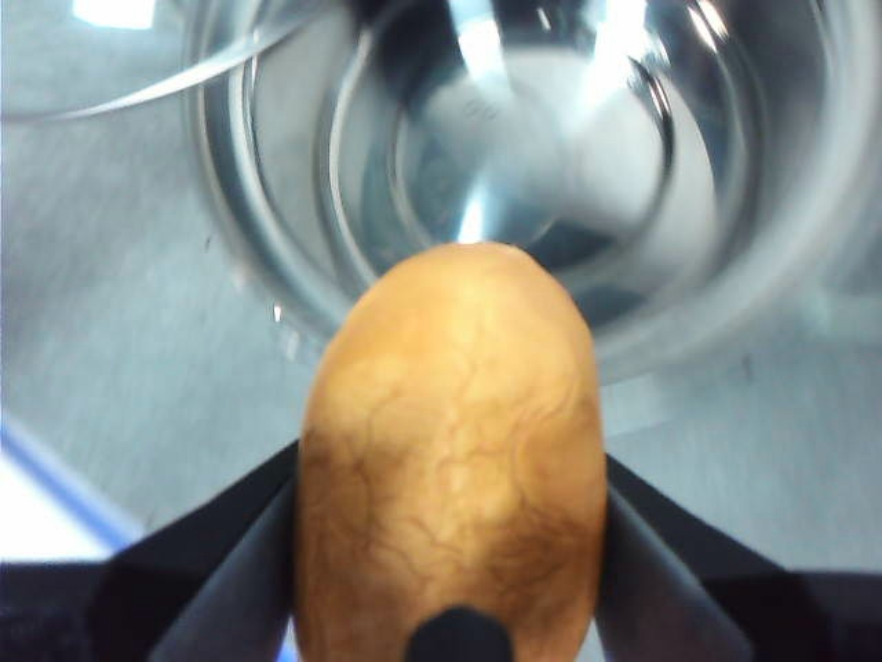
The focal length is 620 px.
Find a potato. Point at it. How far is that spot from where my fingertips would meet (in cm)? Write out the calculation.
Where the fingertips would meet: pixel (451, 448), depth ≈ 13.4 cm
Potato: pixel (451, 488), depth ≈ 8.1 cm
Forward = object depth - fingertip depth = 8.1 - 13.4 = -5.3 cm
Right of the fingertips ≈ 0.0 cm
Down from the fingertips ≈ -0.5 cm
Distance = √(forward² + right² + down²) = √((-5.3)² + 0.0² + (-0.5)²) = 5.3 cm
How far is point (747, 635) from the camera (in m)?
0.07
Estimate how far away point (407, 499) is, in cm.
8.1
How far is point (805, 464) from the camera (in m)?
0.31
